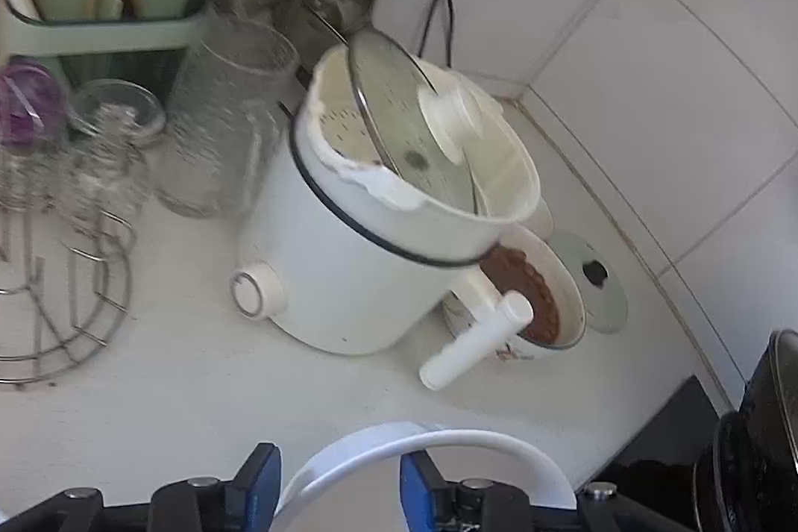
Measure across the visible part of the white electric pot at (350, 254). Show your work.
Real size ≈ 15.2 cm
Opposite edges: (273, 159), (482, 255)
Size in pixels = √((482 − 273)² + (255 − 159)²) = 230 px
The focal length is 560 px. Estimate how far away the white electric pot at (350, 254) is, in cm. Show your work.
Distance = focal length × real size / size in pixels = 560 × 15.2 / 230 = 37.0 cm
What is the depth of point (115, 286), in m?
0.388
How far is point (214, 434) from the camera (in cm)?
36.5
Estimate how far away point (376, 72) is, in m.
0.316
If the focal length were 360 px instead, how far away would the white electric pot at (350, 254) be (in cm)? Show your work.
Distance = focal length × real size / size in pixels = 360 × 15.2 / 230 = 23.8 cm
